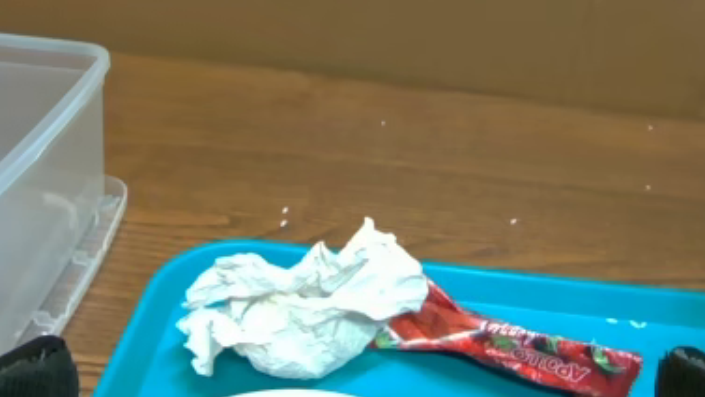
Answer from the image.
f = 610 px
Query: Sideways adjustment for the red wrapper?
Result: 9 cm to the right, more or less.
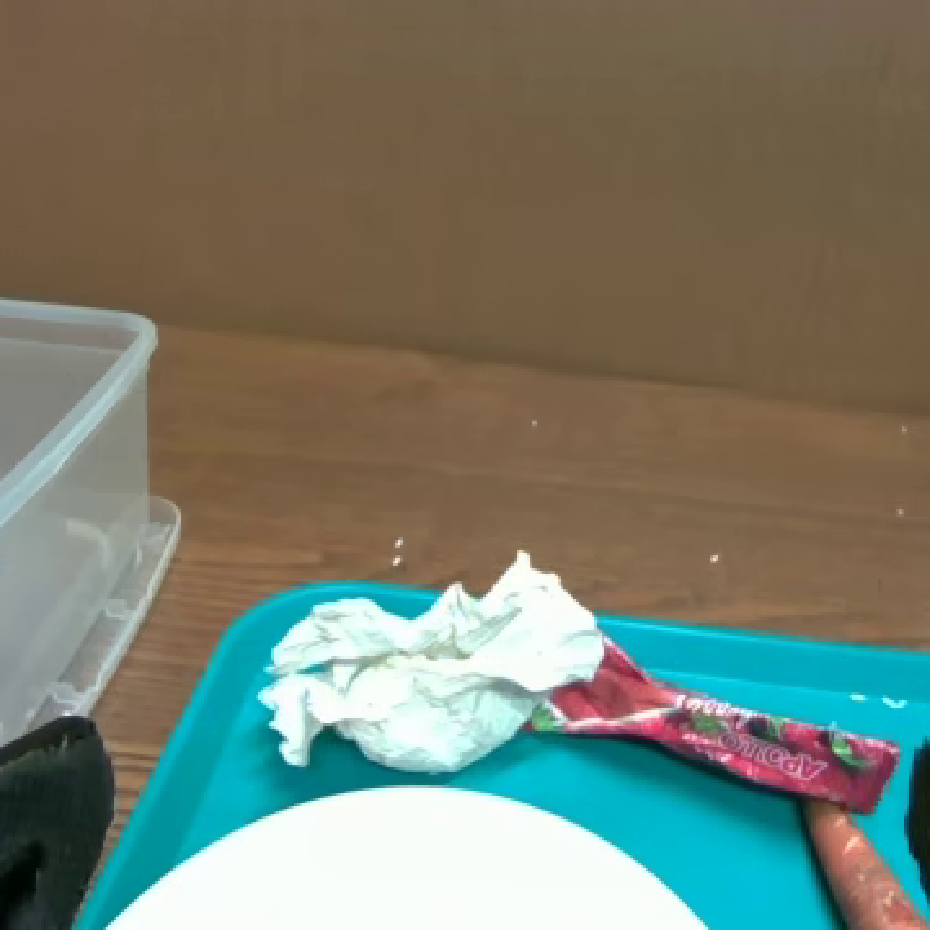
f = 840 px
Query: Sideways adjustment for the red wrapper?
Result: 10 cm to the right, more or less.
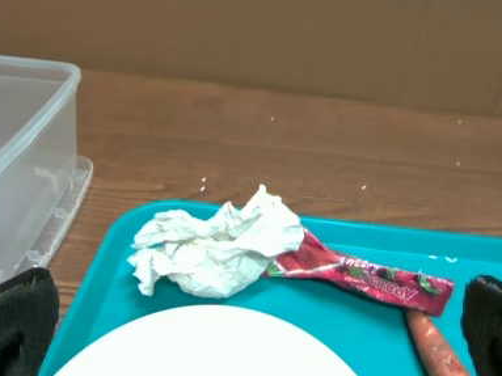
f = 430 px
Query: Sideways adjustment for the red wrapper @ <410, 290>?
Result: 10 cm to the right, more or less.
